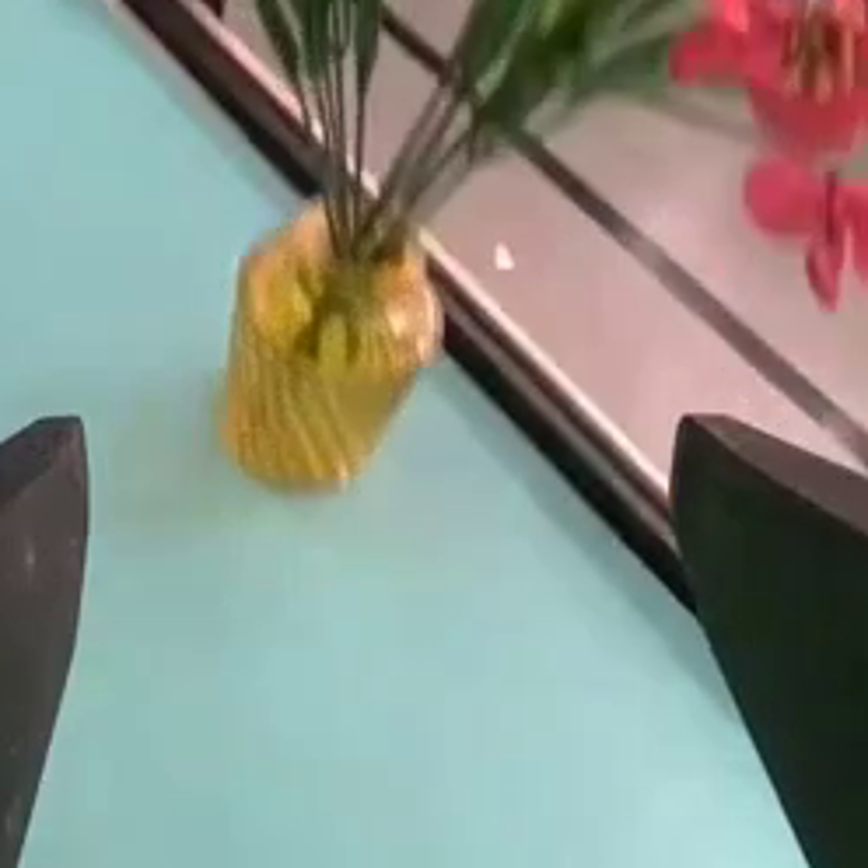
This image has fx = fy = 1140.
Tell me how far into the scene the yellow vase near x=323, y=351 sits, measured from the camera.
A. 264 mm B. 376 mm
B
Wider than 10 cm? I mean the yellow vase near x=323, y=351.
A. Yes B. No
B
